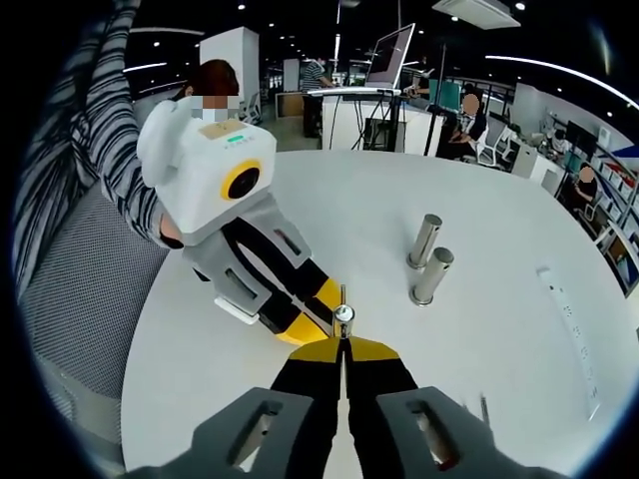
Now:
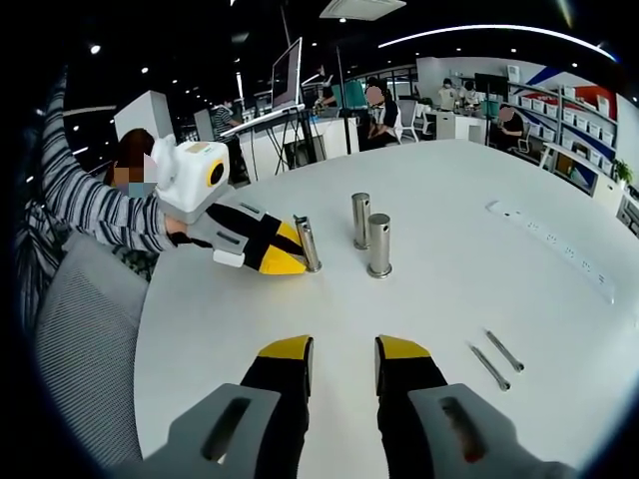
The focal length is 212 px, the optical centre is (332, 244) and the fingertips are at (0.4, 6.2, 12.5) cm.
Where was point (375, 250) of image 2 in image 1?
[426, 279]
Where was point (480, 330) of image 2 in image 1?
[478, 394]
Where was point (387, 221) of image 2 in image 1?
[451, 261]
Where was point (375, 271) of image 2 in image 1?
[417, 297]
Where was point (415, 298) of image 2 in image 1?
[440, 339]
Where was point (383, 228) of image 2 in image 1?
[444, 266]
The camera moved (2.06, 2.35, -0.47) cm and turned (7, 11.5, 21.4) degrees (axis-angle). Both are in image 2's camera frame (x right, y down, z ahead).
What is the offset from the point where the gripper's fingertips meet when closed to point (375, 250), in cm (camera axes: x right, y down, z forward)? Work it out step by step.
In image 1: (426, 279)
Lens distortion: small
Without the rotation = (426, 279) rotated by (-7, -11.5, -21.4) degrees = (391, 275)
Disparity in y = 275 - 250 = 25 px
Pixels from centre = 275 - 244 = 31 px
Depth = (focal length × move down - pixels from centre × move ahead) / disparity = (212 × 2.35 - 31 × (-0.47)) / 25 = (498.2 - (-14.57)) / 25 = 512.77 / 25 = 20.5 cm
Right of the camera = (x - centre x) × depth / focal length = (375 - 332) × 20.5 / 212 = 4.2 cm
Down from the camera = (y - centre y) × depth / focal length = (250 - 244) × 20.5 / 212 = 0.6 cm
From the fingertips = (right, down, depth) - fingertips = (4.2, 0.6, 20.5) - (0.4, 6.2, 12.5) = (3.8, -5.6, 8.0) cm
Between the fingers? no
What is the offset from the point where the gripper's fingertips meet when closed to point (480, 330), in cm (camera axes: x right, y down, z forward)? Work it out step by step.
In image 1: (478, 394)
Lens distortion: too large to triangulate
Depth by eye ≈ 14.1 cm
Right of the camera ≈ 13.0 cm
Down from the camera ≈ 7.6 cm
From the fingertips = (right, down, depth) - fingertips = (13.0, 7.6, 14.1) - (0.4, 6.2, 12.5) = (12.6, 1.4, 1.6) cm
Between the fingers? no
